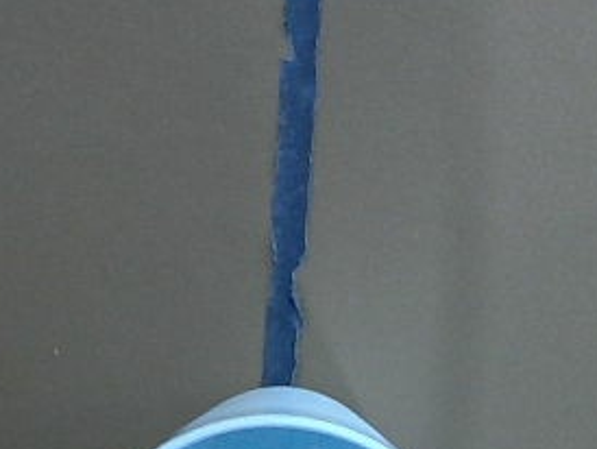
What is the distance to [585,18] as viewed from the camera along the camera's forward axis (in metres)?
0.260

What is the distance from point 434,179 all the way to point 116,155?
0.272 ft

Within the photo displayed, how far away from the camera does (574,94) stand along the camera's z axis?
261 millimetres

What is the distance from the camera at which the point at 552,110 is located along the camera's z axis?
261mm

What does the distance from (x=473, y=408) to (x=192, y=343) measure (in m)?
0.074

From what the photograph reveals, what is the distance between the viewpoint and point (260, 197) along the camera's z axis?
10.32 inches

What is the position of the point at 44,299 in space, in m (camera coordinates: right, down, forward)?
(-0.067, 0.020, 0.264)

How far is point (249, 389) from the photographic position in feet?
0.867

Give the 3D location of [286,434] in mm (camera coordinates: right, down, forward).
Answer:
(-3, 53, 258)

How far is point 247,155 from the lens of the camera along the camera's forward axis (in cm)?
26.2

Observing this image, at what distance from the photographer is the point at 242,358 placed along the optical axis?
0.264 meters

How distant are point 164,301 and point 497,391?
88 mm

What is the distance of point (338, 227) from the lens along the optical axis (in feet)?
0.861

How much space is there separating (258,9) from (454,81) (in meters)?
0.054

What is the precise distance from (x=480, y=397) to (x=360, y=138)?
73mm

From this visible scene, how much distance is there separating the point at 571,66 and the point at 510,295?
6.0 cm

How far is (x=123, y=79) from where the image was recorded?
26.2 cm

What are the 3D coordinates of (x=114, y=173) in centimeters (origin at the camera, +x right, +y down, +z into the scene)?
(-4.9, -1.4, 26.2)
